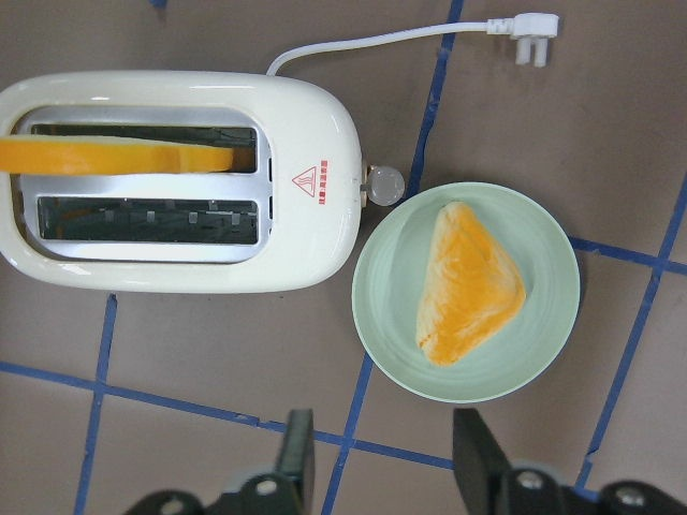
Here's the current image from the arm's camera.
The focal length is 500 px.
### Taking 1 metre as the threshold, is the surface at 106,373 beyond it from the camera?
no

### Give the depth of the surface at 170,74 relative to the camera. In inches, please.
11.0 inches

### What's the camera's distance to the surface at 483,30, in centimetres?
40.9 centimetres

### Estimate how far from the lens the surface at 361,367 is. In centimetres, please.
47.1 centimetres

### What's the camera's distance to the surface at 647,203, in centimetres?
43.9 centimetres

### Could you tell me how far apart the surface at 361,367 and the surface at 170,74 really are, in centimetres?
30.3 centimetres

